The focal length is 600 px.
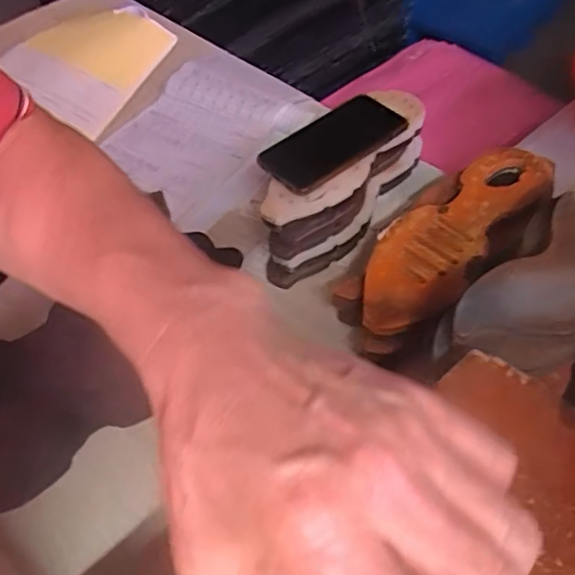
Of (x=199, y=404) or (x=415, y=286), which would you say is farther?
(x=415, y=286)

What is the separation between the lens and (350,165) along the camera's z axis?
63.5 centimetres

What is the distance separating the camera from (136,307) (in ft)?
0.761

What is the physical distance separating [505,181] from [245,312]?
53.0cm

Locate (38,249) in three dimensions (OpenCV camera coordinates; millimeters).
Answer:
(-116, -18, 277)

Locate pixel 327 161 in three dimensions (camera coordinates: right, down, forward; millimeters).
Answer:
(42, -133, 631)

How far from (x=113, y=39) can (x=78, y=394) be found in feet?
2.363

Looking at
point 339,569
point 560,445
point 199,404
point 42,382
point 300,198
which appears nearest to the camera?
point 339,569

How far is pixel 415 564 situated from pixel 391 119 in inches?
22.57

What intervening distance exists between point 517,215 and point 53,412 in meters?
0.497

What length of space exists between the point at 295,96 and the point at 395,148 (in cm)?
27.6

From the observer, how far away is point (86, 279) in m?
0.258

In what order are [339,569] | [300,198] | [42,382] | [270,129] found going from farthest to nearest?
[270,129] → [300,198] → [42,382] → [339,569]

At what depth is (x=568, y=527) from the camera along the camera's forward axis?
1.094 feet

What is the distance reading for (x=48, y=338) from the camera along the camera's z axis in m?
0.531

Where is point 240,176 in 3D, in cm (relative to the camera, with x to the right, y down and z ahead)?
(-6.3, -14.9, 80.3)

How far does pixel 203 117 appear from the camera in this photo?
2.840ft

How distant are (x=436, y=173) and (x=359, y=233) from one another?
0.601 ft

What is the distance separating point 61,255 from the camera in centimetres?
26.9

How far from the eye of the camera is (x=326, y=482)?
0.169 meters

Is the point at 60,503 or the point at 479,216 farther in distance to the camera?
the point at 479,216

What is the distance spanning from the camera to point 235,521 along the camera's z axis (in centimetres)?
18.0

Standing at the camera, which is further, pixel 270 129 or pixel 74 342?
pixel 270 129
